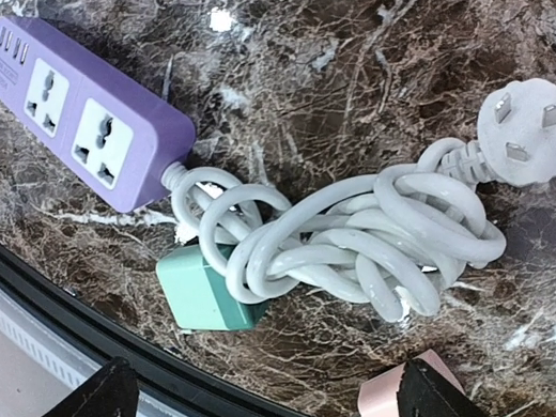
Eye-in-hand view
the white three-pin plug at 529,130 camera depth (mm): 92
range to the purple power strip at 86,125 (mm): 156
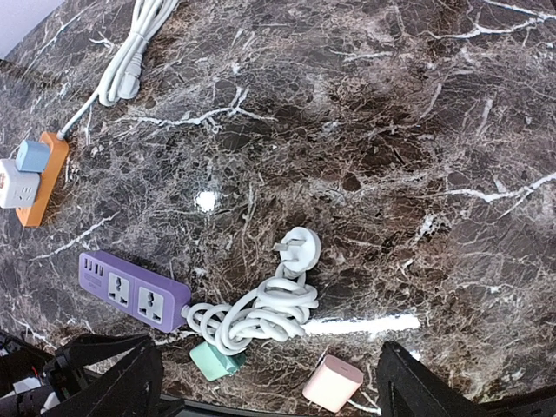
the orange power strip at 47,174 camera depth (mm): 361
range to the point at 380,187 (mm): 249
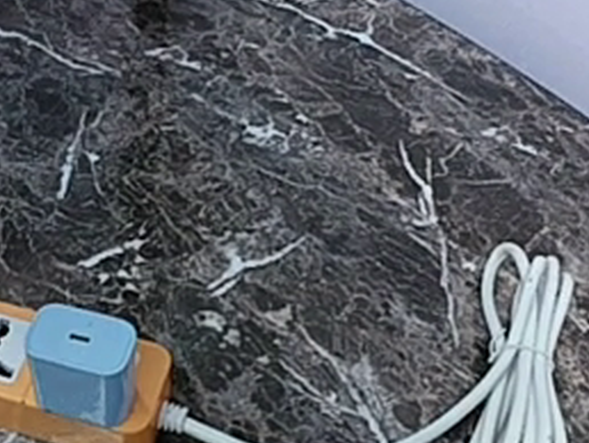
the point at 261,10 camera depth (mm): 635
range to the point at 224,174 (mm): 482
